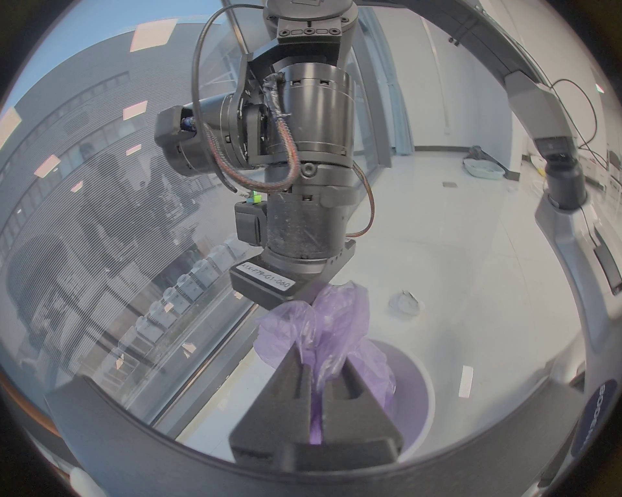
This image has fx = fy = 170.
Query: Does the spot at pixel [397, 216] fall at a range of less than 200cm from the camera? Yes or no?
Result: yes
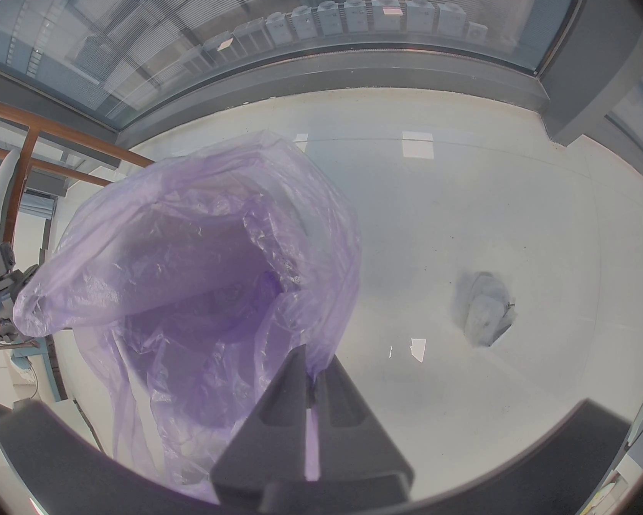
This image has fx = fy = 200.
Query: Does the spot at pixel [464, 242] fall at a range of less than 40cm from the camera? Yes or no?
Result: yes
